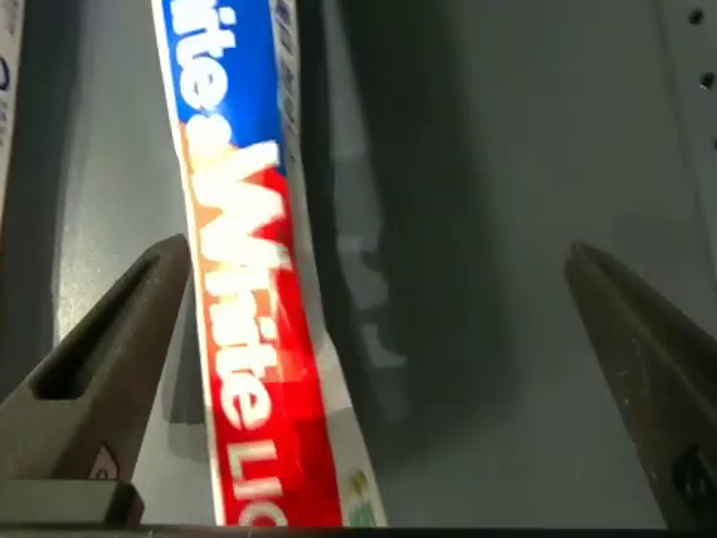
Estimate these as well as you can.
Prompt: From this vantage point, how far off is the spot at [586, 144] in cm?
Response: ~18.8 cm

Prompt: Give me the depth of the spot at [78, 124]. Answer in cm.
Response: ~14.4 cm

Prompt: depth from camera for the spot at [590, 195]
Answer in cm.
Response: ~18.7 cm

